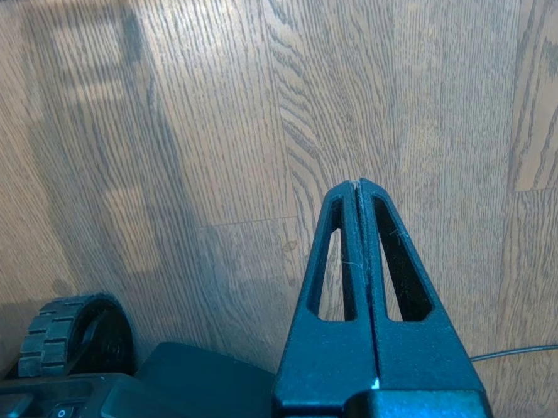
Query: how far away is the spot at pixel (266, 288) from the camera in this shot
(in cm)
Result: Approx. 54.0 centimeters
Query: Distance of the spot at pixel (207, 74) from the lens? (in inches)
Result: Approx. 17.3 inches
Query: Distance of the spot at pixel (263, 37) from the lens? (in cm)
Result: Approx. 41.6 centimeters
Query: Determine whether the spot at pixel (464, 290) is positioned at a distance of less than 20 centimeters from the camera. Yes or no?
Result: No
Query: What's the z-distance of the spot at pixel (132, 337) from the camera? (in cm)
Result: Approx. 59.8 centimeters
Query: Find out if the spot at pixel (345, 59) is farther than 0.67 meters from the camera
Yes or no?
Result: No
